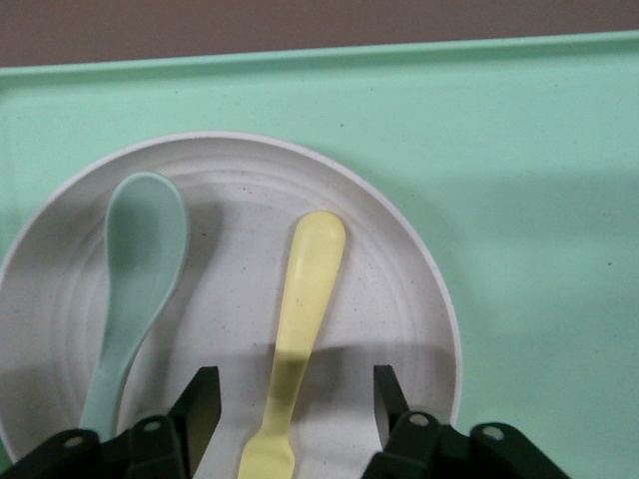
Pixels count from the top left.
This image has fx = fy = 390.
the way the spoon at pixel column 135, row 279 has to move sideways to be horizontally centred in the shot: right.
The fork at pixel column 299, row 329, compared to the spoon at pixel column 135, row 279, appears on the right side in the image.
